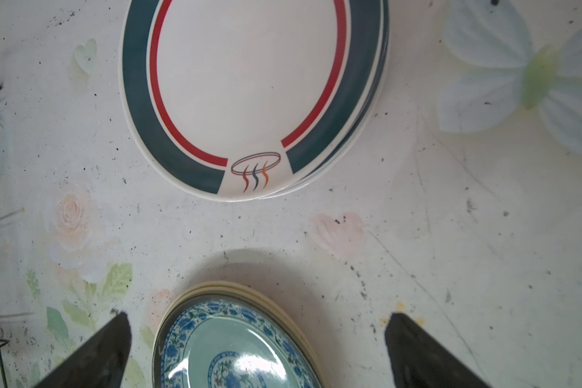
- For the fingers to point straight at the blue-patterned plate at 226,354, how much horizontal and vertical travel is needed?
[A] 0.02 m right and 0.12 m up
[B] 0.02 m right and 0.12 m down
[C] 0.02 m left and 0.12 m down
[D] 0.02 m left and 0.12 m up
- [C] 0.02 m left and 0.12 m down
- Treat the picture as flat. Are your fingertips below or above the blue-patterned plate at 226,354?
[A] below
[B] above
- [B] above
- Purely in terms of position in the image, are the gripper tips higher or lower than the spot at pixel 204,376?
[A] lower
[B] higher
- [B] higher
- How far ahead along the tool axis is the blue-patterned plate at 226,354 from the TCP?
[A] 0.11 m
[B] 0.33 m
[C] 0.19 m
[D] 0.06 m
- [D] 0.06 m
